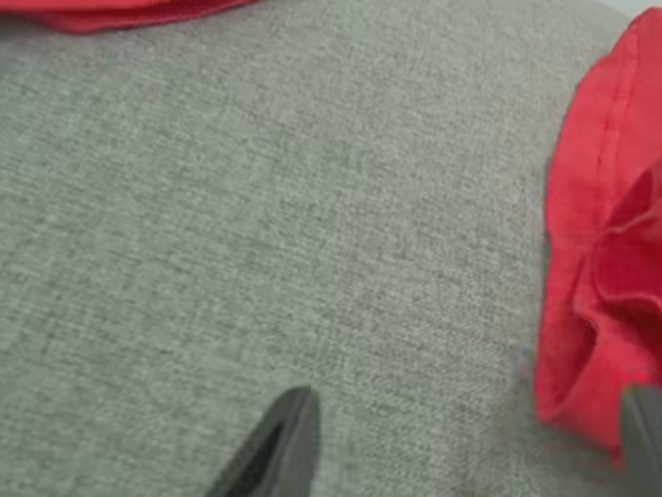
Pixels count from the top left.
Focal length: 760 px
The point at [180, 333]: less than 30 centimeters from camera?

yes

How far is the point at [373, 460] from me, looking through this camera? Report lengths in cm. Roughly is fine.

around 12 centimeters

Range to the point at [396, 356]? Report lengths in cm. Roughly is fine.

around 14 centimeters

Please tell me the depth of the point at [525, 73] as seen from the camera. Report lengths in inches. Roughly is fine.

around 9 inches

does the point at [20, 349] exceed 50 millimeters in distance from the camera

yes

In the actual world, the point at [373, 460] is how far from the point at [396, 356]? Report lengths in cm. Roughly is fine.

around 2 centimeters

